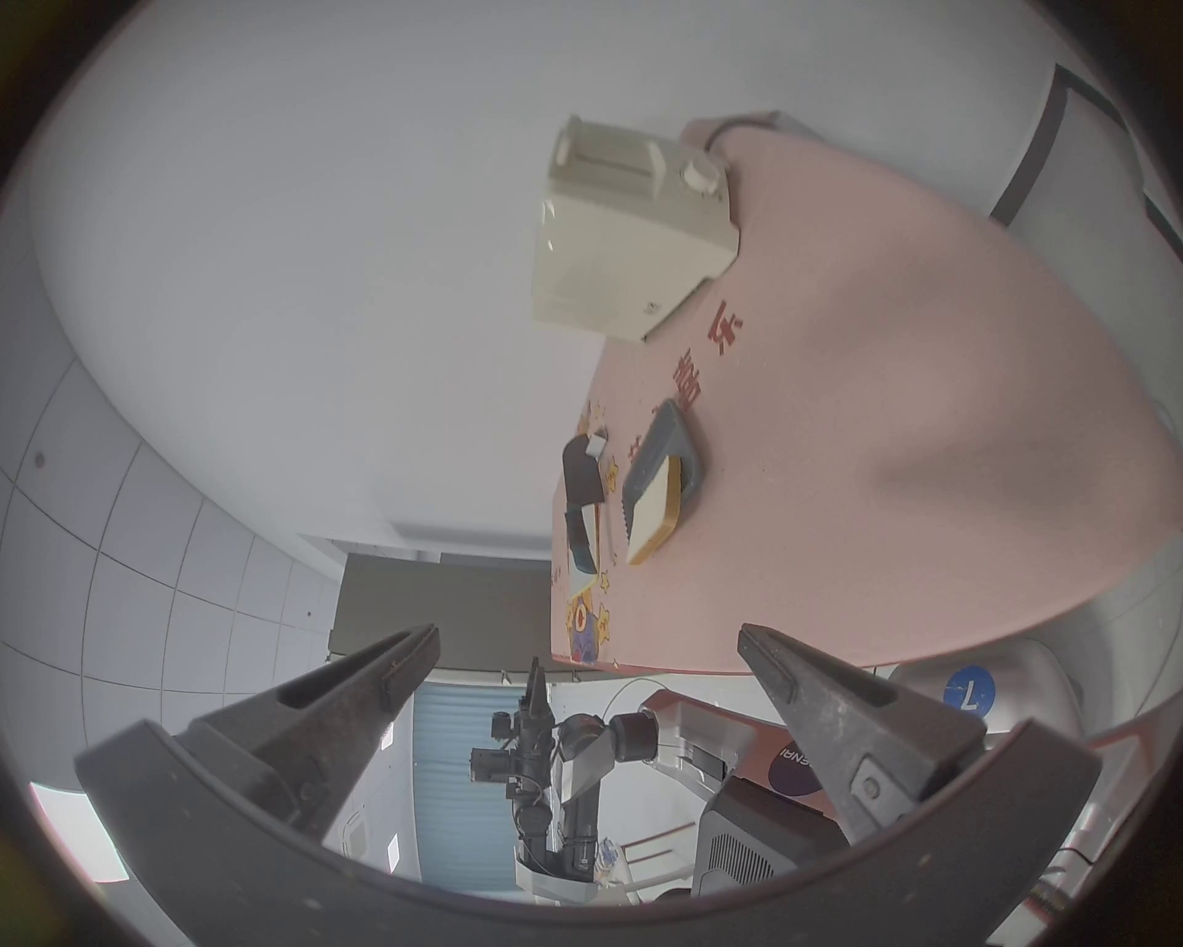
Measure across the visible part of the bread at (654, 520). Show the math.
Physical span ≈ 10.5 cm
Edge pixels: (648, 557), (666, 456)
Span in the image = sqrt((666 - 648)^2 + (557 - 456)^2) = 103 px
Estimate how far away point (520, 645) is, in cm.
123.4
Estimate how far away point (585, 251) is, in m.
0.234
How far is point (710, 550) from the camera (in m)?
0.240
